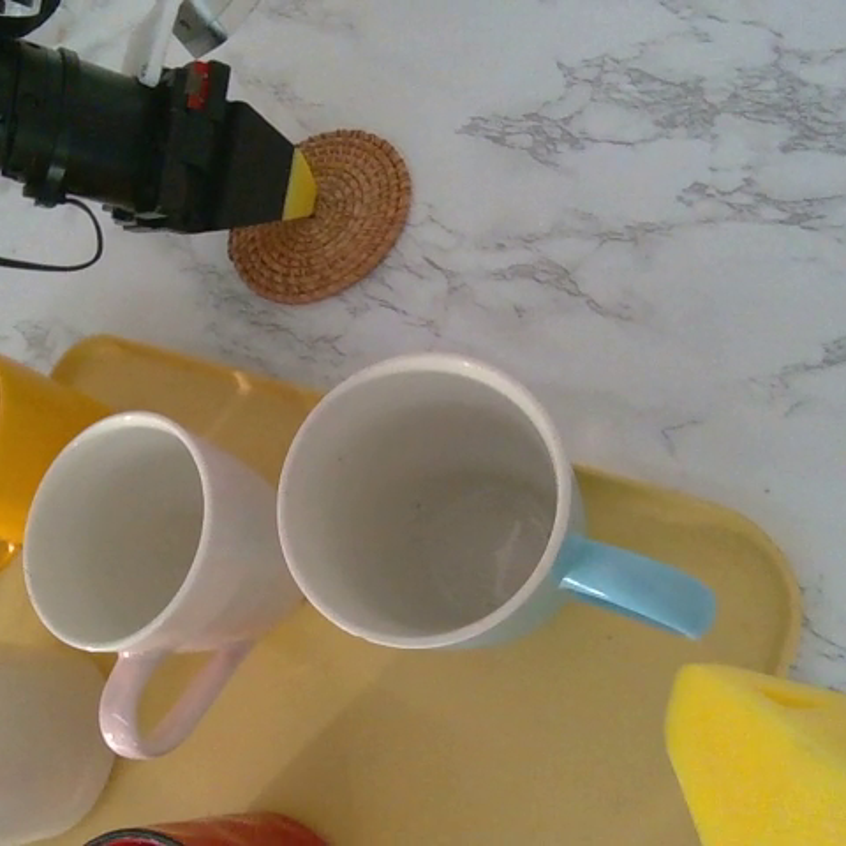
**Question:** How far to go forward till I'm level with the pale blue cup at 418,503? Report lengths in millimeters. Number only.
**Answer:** 170

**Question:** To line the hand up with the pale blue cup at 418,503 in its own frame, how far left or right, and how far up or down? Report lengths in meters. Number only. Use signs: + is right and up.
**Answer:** [0.037, -0.070]

